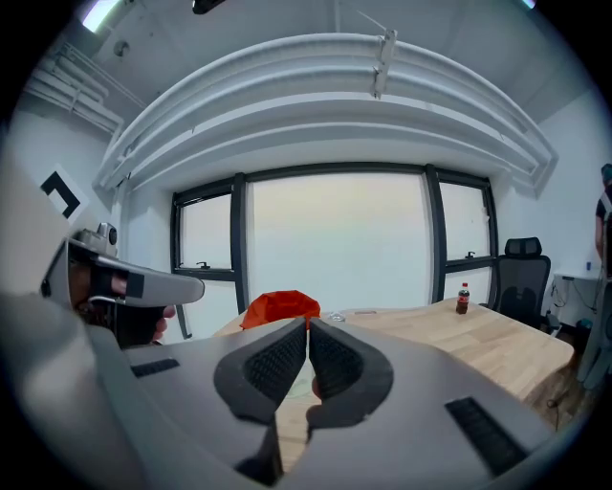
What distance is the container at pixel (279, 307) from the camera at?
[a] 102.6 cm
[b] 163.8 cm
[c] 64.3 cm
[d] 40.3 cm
[d] 40.3 cm

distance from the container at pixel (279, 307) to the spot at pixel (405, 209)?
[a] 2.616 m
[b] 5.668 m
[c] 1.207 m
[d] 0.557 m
[c] 1.207 m

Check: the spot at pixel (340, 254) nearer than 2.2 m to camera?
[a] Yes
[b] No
[a] Yes

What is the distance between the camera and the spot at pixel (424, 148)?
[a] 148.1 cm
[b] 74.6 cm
[b] 74.6 cm

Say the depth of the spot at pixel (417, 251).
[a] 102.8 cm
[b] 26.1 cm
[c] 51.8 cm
[a] 102.8 cm

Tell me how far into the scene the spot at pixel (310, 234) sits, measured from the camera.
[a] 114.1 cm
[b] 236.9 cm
[a] 114.1 cm

